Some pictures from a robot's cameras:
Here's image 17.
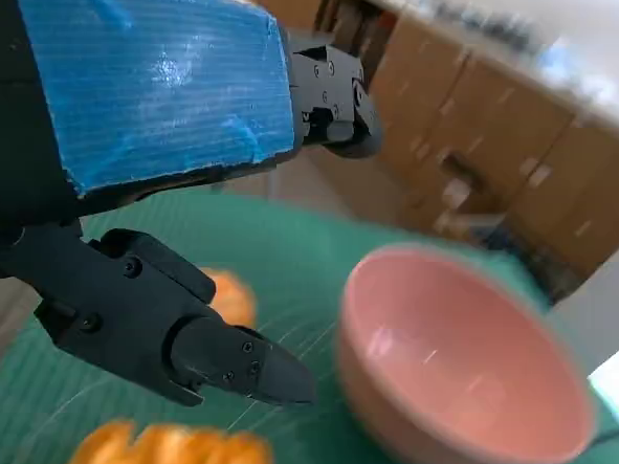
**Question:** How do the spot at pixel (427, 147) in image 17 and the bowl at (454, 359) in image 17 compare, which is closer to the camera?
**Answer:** The bowl at (454, 359) in image 17

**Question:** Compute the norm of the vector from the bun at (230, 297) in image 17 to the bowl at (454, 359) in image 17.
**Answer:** 0.2 meters

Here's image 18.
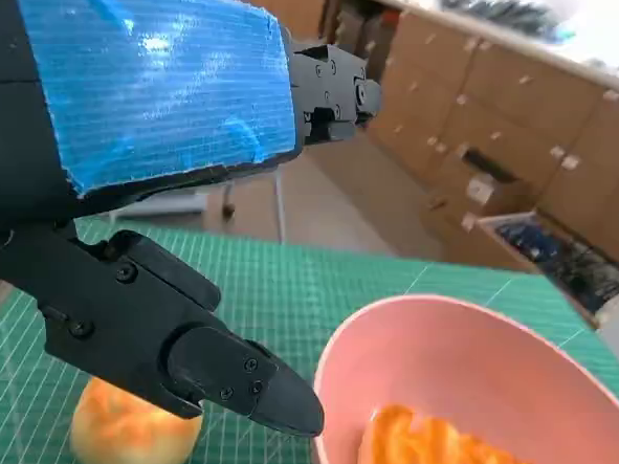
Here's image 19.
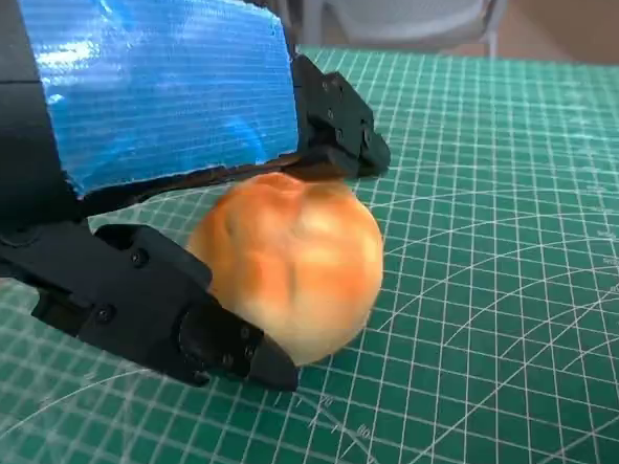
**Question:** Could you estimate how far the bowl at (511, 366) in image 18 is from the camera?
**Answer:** 0.3 meters

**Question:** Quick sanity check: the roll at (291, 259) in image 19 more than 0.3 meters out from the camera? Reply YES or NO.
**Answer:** NO

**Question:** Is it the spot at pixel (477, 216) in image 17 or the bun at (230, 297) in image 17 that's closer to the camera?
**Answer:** The bun at (230, 297) in image 17

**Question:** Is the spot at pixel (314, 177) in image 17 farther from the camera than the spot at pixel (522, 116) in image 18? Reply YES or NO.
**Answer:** YES

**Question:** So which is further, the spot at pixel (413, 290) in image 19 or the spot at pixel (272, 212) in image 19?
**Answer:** The spot at pixel (413, 290) in image 19

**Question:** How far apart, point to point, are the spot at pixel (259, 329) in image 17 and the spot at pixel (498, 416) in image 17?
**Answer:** 0.2 meters

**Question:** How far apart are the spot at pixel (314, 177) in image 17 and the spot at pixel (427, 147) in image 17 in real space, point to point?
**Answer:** 0.7 meters

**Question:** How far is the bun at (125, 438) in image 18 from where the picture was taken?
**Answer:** 0.2 meters

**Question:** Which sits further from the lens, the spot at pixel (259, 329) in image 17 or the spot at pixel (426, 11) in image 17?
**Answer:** The spot at pixel (426, 11) in image 17

